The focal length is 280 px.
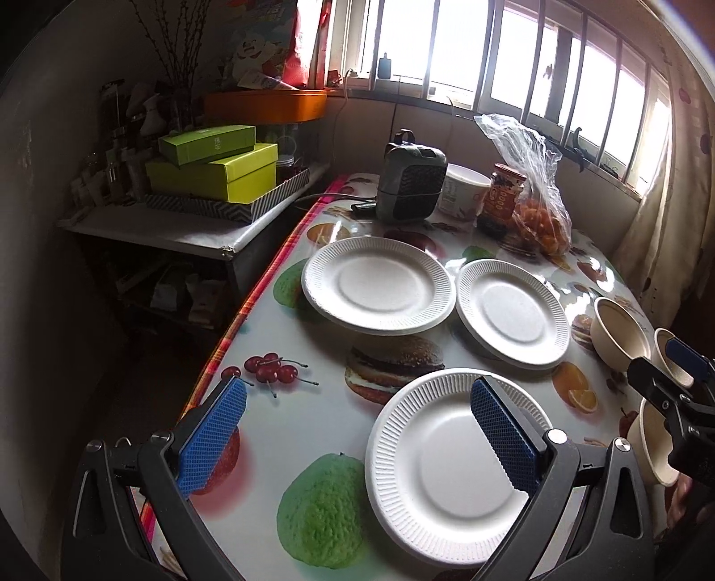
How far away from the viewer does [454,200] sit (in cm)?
48.0

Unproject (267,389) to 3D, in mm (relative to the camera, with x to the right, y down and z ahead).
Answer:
(-74, 75, 215)

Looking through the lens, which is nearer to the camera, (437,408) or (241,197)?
(437,408)

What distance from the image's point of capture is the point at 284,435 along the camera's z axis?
18.9 centimetres

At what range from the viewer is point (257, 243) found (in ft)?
1.557

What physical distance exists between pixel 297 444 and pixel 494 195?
0.483 m

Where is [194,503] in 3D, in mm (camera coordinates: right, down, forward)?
(-119, 149, 134)

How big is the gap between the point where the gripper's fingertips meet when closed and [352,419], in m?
0.096

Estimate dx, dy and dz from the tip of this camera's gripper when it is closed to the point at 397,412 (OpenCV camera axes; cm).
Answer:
(3.3, 5.3, 7.1)

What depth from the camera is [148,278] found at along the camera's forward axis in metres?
0.656

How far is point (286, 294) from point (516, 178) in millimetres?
420

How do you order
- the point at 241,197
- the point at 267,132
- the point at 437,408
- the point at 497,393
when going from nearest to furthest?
the point at 497,393
the point at 437,408
the point at 241,197
the point at 267,132

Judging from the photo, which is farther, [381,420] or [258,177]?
[258,177]

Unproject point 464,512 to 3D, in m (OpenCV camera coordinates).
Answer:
(0.081, 0.159, 0.148)

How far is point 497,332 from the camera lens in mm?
281

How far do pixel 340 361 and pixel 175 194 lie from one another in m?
0.472

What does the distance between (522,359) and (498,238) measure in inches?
11.83

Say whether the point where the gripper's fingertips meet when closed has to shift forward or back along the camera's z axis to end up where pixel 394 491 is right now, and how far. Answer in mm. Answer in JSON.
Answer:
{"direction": "forward", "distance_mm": 26}

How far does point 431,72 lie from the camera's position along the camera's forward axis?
0.504m

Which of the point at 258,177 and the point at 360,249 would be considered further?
the point at 258,177

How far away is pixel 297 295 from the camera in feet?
0.980

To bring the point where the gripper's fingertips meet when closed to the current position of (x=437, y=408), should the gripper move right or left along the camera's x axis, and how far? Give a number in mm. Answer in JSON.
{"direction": "right", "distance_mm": 69}

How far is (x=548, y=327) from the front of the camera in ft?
0.959

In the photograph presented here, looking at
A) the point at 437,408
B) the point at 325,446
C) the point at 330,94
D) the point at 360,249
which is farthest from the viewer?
the point at 330,94

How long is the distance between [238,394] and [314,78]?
0.795 m

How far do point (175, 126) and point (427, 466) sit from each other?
0.899 m

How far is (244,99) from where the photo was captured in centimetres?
45.2
